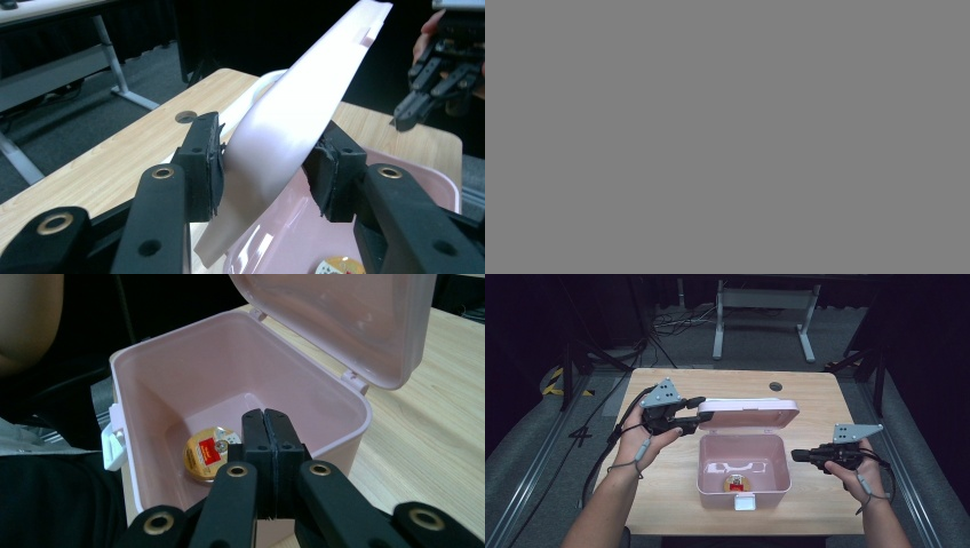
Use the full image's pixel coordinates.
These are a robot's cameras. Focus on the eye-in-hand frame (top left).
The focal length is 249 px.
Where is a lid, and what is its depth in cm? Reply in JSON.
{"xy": [297, 97], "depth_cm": 8.8}
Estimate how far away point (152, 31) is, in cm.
239.1
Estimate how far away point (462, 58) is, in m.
0.261
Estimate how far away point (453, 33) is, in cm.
25.8
